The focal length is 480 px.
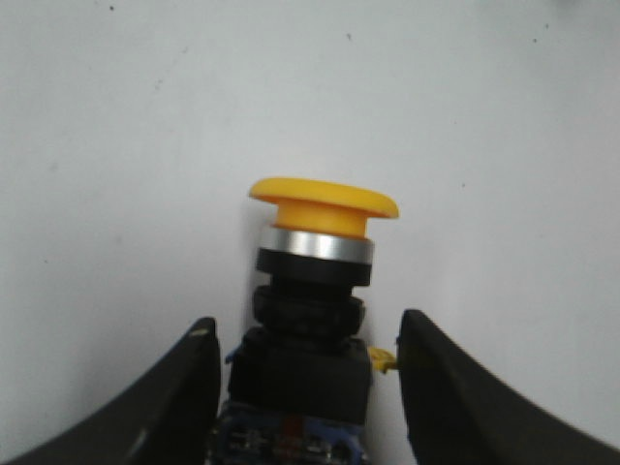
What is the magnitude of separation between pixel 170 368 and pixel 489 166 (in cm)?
12.1

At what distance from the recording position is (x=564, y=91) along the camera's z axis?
16.6 cm

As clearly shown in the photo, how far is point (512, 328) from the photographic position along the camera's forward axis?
0.536ft

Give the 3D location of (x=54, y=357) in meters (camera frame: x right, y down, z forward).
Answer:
(-0.069, 0.037, 0.132)

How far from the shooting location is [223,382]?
0.13 metres

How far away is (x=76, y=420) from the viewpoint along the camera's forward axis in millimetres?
133

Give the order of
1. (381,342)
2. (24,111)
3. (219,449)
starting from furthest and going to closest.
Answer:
(381,342), (24,111), (219,449)

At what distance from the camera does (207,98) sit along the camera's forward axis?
0.14m

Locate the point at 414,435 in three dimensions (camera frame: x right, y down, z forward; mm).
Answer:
(22, 43, 97)

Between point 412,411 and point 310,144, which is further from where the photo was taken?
point 310,144

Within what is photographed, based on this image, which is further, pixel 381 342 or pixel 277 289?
pixel 381 342

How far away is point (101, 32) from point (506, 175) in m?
0.13

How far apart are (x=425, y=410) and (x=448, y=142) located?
9.4 cm

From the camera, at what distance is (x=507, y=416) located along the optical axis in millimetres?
72

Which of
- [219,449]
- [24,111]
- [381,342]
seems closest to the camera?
[219,449]

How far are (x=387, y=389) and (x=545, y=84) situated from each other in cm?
11.6

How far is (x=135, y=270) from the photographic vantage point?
0.447ft

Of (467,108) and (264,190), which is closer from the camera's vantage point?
(264,190)

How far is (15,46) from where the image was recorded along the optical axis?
5.09 inches

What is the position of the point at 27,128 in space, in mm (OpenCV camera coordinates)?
(-75, -25, 130)

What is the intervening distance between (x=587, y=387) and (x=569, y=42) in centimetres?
12.2

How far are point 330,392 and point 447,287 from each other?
0.233 feet

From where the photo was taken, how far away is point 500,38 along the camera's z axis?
16.0 cm
